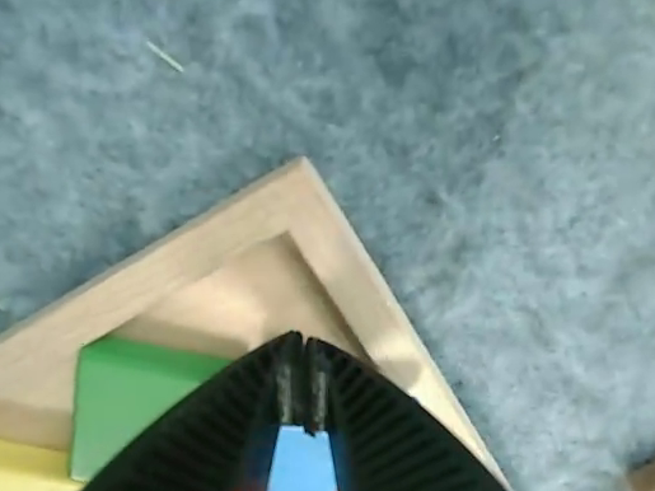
The camera is separated from the spot at [162, 22] by 0.105 meters.
Measured from the camera, the spot at [43, 453] sits behind the spot at [303, 210] by 0.027 meters.
The distance from the spot at [387, 61] to the green square near [130, 396] is 0.087 meters.
The spot at [387, 61] has a depth from the camera of 0.107 meters.
Seen from the camera, the green square near [130, 396] lies at a depth of 0.125 meters.
